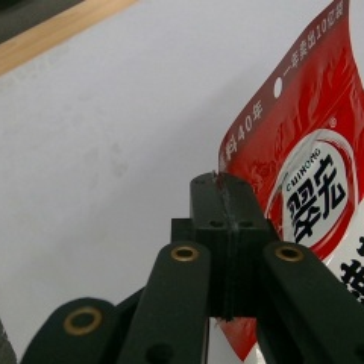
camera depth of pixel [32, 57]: 35 centimeters.
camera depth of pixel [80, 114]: 29 centimeters.
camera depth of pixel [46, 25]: 41 centimeters.
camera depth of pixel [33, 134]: 29 centimeters.
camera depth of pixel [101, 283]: 22 centimeters.
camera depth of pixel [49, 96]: 31 centimeters.
